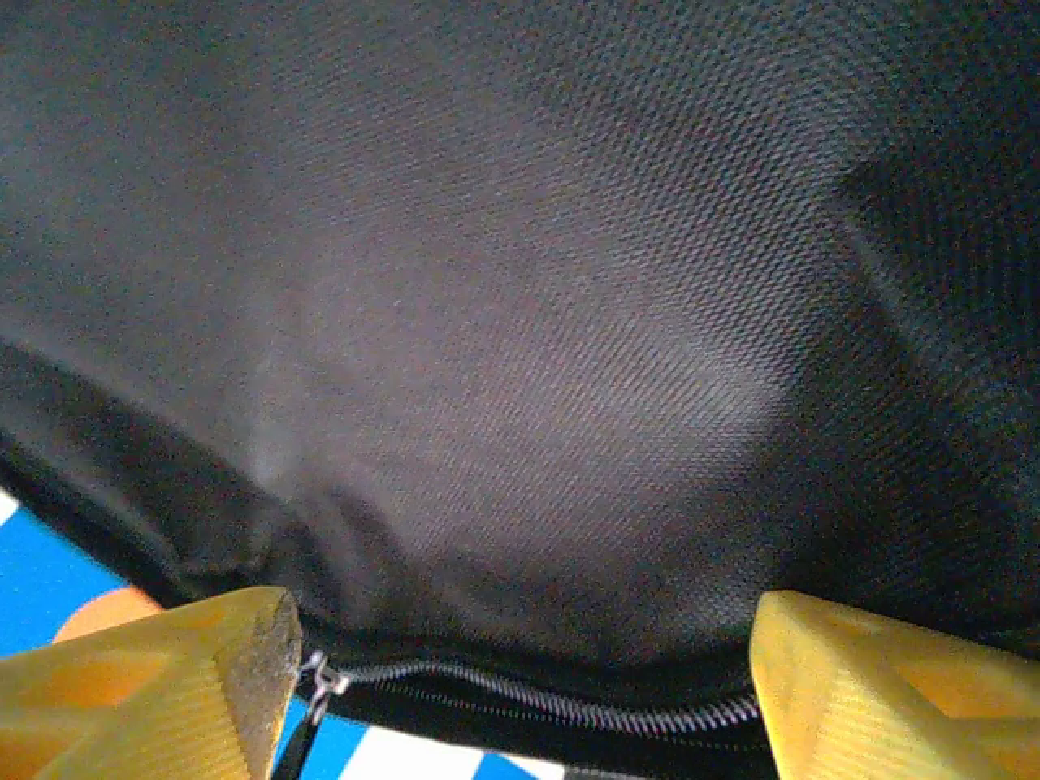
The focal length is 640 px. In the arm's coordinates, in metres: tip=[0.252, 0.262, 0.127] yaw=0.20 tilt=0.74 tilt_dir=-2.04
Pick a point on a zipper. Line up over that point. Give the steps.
Zipper: at (537, 696)
Where the gripper would land: (587, 506)
Error right in the image ≈ 0.006 m, ignoring height (the point only appears left of the landing spot because of the viewpoint)
Error up in the image ≈ -0.032 m
Image right, in the arm's axes = (cos(yaw), sin(yaw)) = (cos(0.20), sin(0.20)) = (0.980, 0.199)
Image up, in the arm's axes = (-sin(yaw), cos(yaw)) = (-0.199, 0.980)
Move = error right × image right + error up × image up = 0.006 × (0.980, 0.199) + (-0.032) × (-0.199, 0.980) = (0.012, -0.030) m
Goal = tip + move = (0.252, 0.262) + (0.012, -0.030) = (0.264, 0.232) m
Distance to move = √(0.012² + (-0.030)²) = 0.032 m
Already lined up (within 0.02 m)? 0.032 ≥ 0.02, so no
